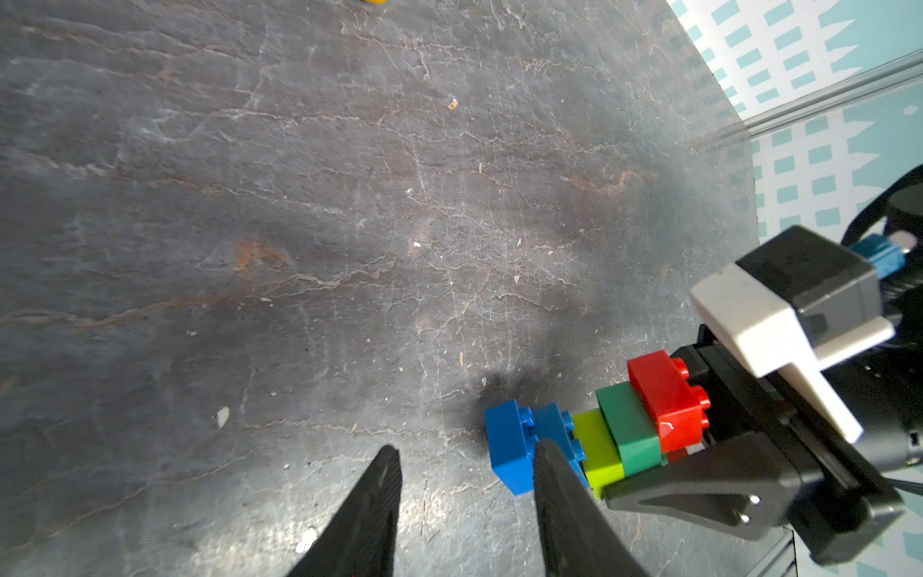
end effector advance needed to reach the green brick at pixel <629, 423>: 5 centimeters
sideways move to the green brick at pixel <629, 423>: right: 8 centimeters
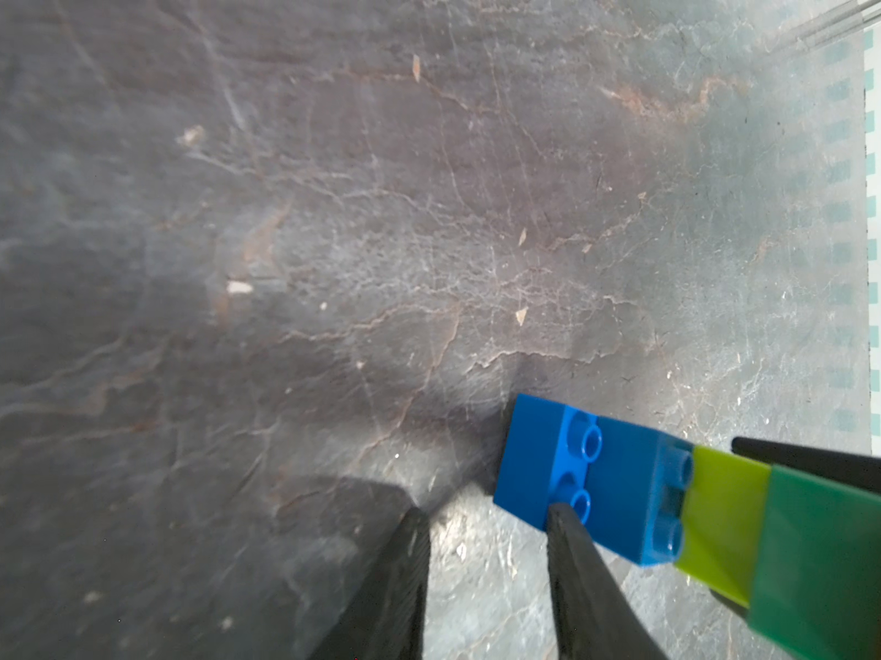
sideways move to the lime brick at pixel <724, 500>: right: 6 centimeters
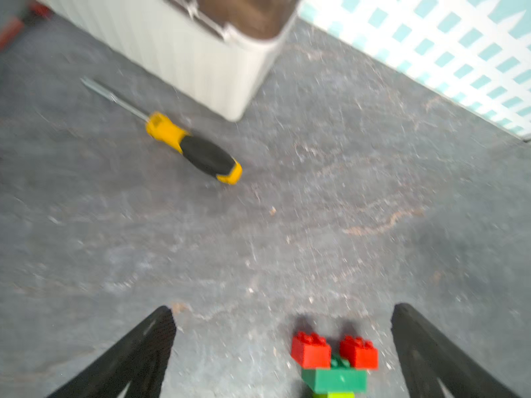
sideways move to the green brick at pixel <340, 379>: right: 6 centimeters
